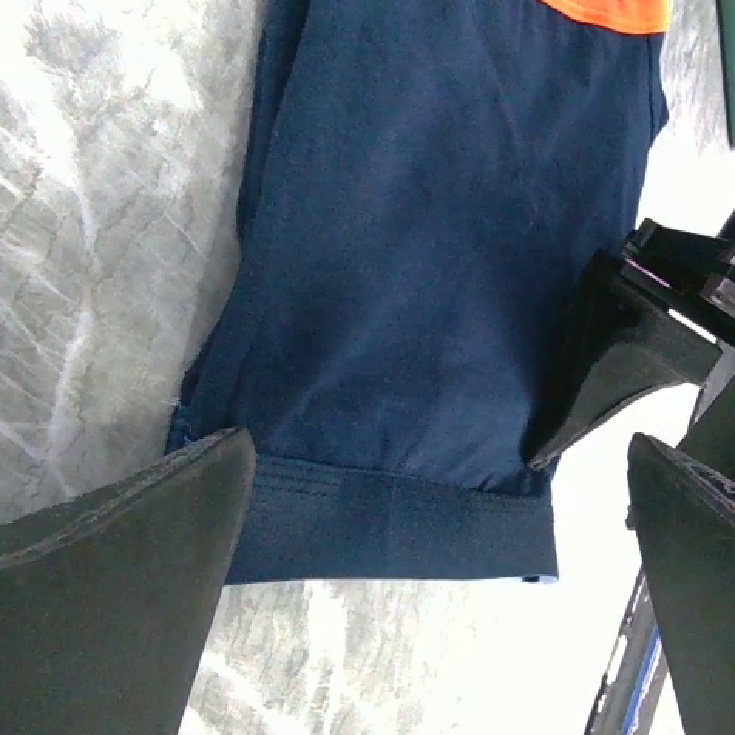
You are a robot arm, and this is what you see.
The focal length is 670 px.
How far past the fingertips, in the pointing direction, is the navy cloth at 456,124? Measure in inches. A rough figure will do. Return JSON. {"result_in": 4}
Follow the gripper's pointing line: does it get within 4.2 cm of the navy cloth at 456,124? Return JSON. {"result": true}
